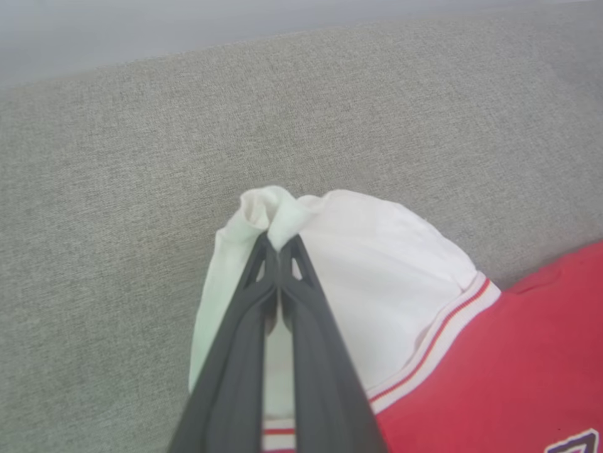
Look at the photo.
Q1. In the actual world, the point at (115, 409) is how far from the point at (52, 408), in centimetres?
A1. 3.0

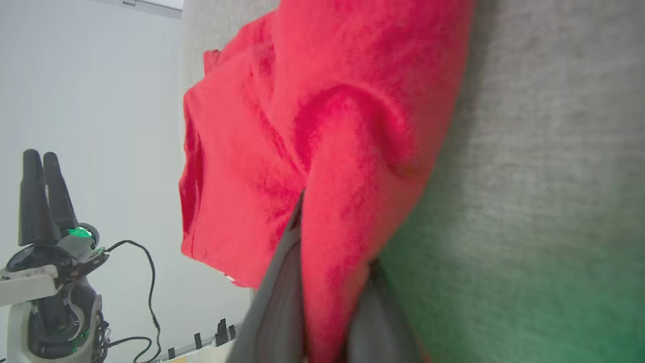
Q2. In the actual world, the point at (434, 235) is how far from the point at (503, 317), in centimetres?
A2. 2.9

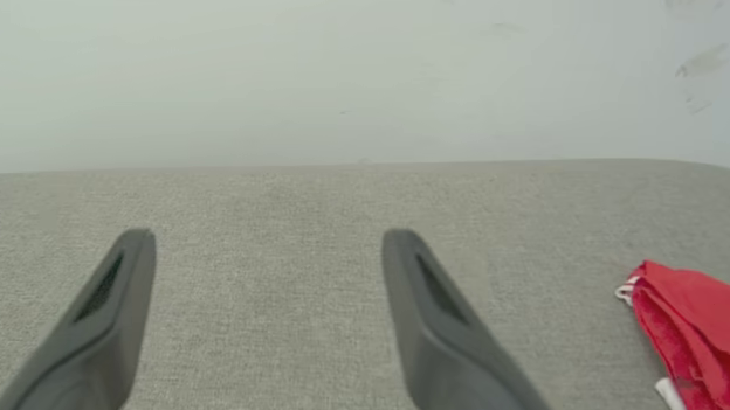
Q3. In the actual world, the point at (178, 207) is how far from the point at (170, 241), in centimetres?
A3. 5.3

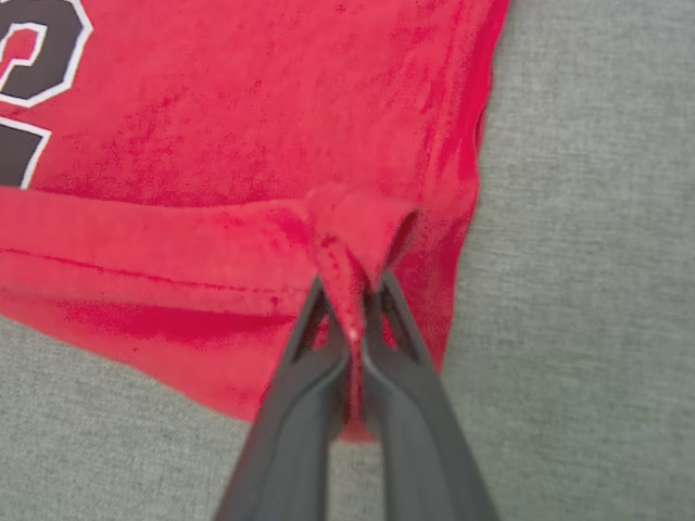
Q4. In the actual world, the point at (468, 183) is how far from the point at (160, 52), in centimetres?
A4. 11.3

